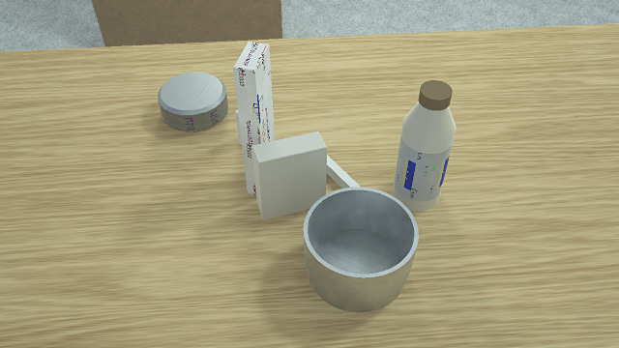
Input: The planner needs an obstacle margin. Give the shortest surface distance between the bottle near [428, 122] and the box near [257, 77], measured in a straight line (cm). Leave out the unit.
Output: 14
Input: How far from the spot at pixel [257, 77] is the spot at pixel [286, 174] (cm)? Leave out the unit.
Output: 10
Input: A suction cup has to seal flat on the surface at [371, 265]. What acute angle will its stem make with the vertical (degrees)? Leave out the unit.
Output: 0
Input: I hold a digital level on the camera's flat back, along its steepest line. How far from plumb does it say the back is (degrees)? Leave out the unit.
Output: 46
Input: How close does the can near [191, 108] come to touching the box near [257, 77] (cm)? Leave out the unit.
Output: 9
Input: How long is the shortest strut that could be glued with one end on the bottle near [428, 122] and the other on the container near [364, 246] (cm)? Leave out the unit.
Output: 5
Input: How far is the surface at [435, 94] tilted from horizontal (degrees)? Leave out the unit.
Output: 1
